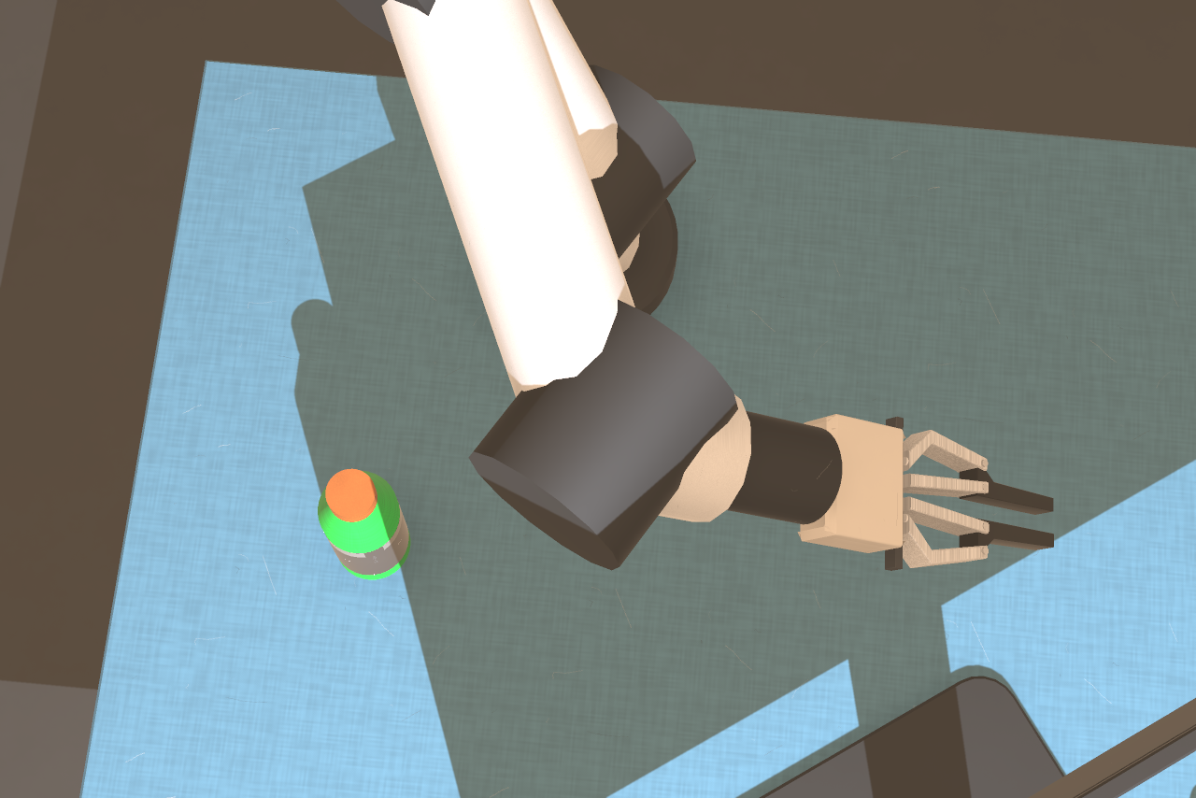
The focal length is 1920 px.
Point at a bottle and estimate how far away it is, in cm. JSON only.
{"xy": [364, 523], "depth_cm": 117.0}
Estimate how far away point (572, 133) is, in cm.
102.0
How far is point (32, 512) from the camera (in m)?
2.03
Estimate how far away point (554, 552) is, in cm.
128.1
